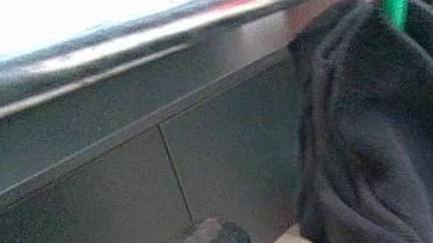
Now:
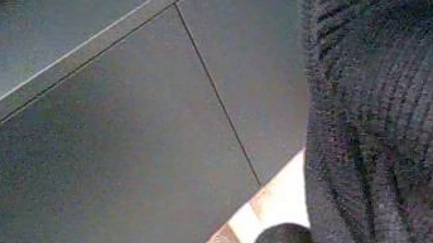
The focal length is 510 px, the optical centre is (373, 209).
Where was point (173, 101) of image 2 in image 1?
[148, 205]
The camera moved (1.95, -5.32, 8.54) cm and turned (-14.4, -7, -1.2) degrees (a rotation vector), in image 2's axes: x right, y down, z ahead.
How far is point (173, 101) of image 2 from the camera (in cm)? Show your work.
Match in image 1: (148, 205)
Lens distortion: small
Without the rotation = (148, 205) rotated by (14.4, 7, 1.2) degrees = (214, 73)
Shift in x = 214 - 173 = 41 px
Pixels from centre = 214 - 373 = -159 px
Depth = (focal length * move right - pixels from centre * move ahead) / shift = (510 * 1.95 - (-159) * 8.54) / 41 = (994.5 - (-1357.86)) / 41 = 2352.36 / 41 = 57.4 cm
